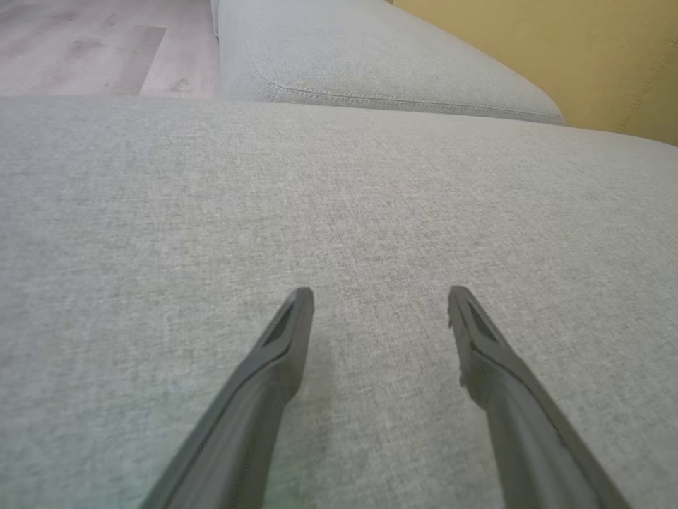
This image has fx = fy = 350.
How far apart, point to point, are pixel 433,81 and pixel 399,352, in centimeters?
About 50.4 cm.
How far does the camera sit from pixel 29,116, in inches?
About 8.0 in.
